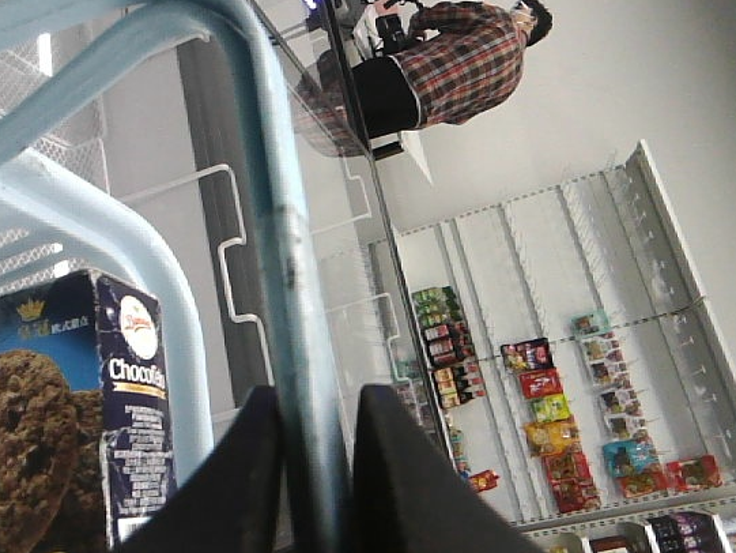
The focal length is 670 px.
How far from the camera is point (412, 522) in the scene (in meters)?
0.074

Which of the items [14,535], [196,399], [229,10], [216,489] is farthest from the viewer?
[196,399]

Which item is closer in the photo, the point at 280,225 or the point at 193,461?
the point at 280,225

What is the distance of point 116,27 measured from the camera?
0.473 feet

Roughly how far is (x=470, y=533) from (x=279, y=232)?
0.059m

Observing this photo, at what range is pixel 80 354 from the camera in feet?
0.767

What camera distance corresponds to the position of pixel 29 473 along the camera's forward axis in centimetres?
23.2

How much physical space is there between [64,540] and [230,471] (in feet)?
0.518

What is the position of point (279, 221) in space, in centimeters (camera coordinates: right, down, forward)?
(-1.5, -0.9, 11.4)

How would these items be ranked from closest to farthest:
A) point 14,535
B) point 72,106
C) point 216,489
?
1. point 216,489
2. point 72,106
3. point 14,535

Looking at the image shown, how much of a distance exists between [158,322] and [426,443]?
0.651ft

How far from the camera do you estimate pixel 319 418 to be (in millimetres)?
99

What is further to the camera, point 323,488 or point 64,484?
point 64,484

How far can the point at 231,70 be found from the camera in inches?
4.90

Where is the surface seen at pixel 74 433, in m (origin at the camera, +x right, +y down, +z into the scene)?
(-0.100, 0.053, 0.225)

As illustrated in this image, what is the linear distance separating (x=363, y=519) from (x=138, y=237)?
0.684 feet

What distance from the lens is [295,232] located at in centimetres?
11.4

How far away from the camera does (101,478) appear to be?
221 millimetres

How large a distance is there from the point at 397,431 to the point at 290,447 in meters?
0.015

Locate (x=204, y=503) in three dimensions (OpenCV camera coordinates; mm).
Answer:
(-19, 26, 76)

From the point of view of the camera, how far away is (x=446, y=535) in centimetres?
7.2

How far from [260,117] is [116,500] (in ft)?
0.515

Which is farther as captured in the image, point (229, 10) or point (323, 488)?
point (229, 10)
